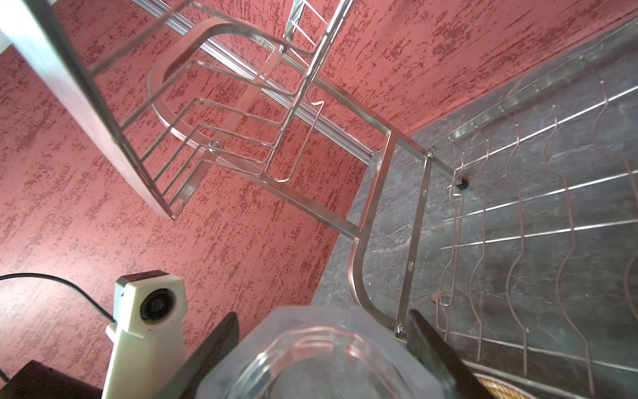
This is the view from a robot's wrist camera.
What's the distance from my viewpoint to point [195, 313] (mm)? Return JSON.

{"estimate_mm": 619}

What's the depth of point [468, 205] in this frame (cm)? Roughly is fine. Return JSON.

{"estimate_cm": 34}

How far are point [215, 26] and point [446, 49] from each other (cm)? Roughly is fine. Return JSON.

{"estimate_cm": 39}

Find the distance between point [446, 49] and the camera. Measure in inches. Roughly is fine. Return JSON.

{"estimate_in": 16}

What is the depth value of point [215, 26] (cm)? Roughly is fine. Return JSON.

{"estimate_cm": 26}

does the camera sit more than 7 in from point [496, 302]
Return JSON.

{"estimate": true}

